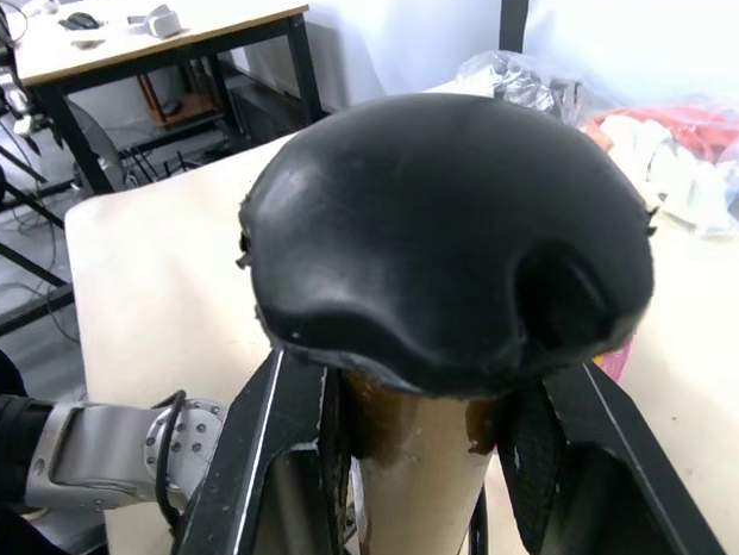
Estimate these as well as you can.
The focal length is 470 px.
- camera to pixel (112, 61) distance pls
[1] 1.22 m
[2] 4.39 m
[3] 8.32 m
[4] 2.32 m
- [1] 1.22 m
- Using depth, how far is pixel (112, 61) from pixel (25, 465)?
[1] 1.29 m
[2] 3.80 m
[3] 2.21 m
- [1] 1.29 m
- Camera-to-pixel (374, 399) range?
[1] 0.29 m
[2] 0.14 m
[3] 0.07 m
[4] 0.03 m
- [3] 0.07 m
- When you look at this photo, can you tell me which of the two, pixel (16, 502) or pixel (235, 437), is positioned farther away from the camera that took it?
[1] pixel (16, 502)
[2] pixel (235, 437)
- [1] pixel (16, 502)
